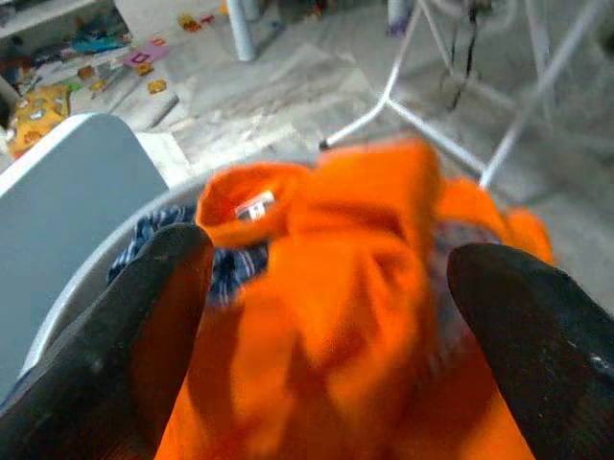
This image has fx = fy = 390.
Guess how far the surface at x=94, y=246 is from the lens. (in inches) Approximately 13.6 in.
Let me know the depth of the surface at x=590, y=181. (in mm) Approximately 933 mm.
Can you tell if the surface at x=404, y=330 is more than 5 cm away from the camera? Yes.
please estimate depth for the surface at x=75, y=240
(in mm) Approximately 330 mm.
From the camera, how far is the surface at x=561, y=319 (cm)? Approximately 6.4 cm.
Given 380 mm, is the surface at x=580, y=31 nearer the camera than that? No.
